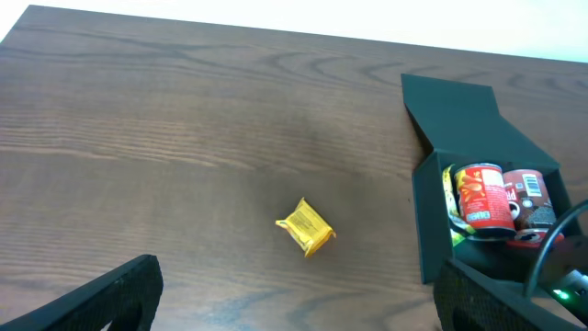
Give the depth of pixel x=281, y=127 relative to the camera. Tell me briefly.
The estimated depth of pixel x=281, y=127 from the camera is 53.7 centimetres.
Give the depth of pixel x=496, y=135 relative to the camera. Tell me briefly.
The estimated depth of pixel x=496, y=135 from the camera is 50.2 centimetres.
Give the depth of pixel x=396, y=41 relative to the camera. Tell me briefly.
The estimated depth of pixel x=396, y=41 from the camera is 67.8 centimetres.
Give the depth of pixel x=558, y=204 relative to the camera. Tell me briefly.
The estimated depth of pixel x=558, y=204 from the camera is 44.0 centimetres.
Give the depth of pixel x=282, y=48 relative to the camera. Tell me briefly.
The estimated depth of pixel x=282, y=48 from the camera is 63.2 centimetres.
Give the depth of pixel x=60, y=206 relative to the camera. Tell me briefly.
The estimated depth of pixel x=60, y=206 from the camera is 43.5 centimetres.
